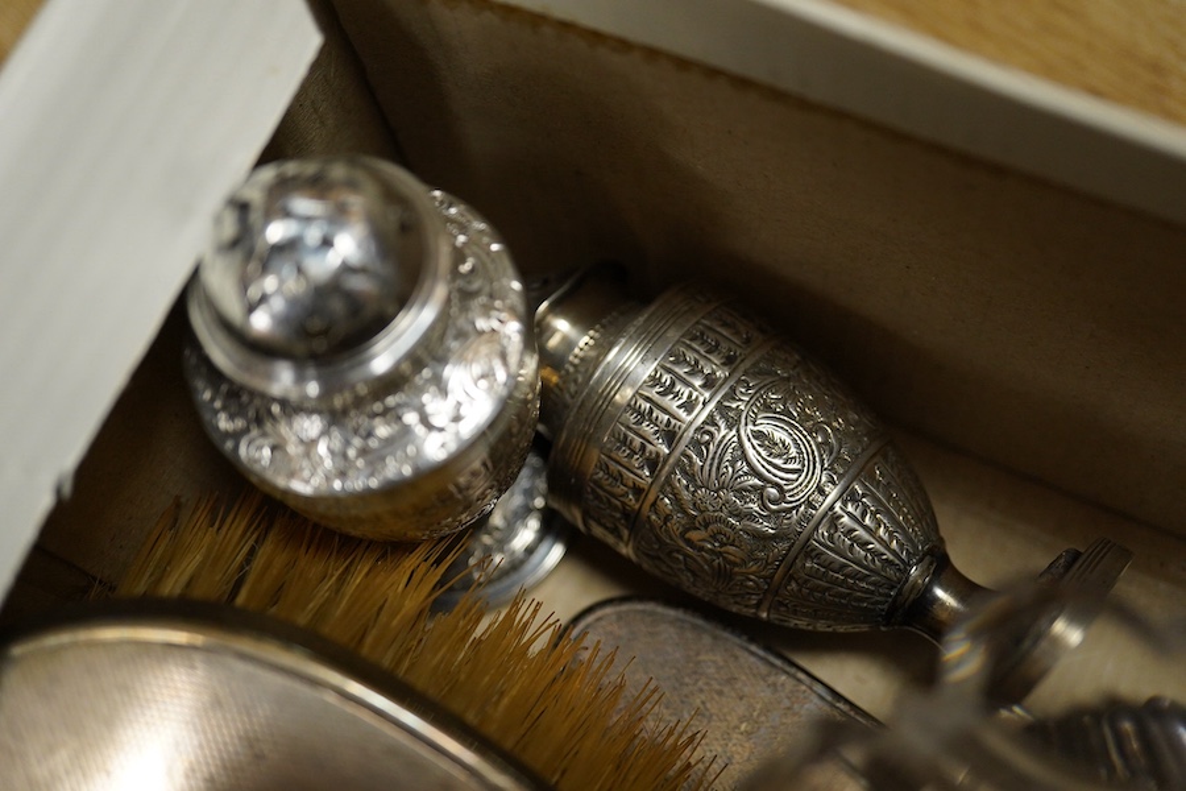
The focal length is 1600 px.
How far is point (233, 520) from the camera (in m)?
0.242
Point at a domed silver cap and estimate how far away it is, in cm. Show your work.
Position in the image: (323, 278)
Edges: (204, 347), (439, 212)
Apparent span = √((439 - 204)² + (347 - 212)²) = 271 px
Physical span ≈ 3.4 cm
Depth = focal length × physical span / apparent span = 1600 × 3.4 / 271 = 20.1 cm
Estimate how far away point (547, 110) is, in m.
0.247
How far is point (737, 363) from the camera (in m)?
0.244
